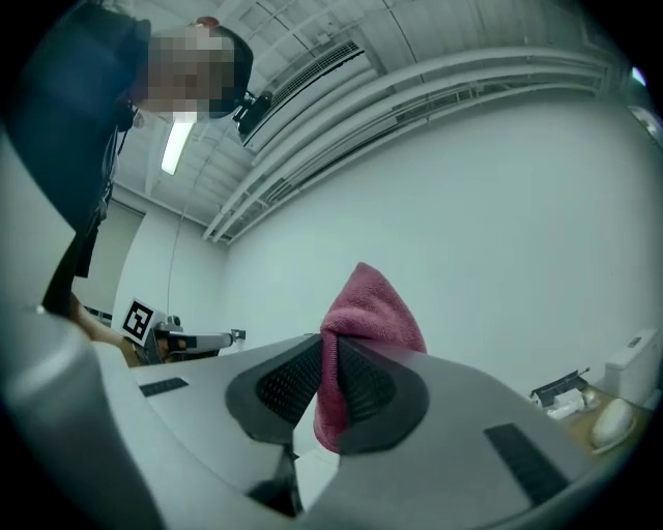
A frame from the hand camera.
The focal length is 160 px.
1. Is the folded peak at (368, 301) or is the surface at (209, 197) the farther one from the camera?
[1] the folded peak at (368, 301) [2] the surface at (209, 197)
2
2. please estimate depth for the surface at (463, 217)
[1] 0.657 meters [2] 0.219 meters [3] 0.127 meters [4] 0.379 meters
1
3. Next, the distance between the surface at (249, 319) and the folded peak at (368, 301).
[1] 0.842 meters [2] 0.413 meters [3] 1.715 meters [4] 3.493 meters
3
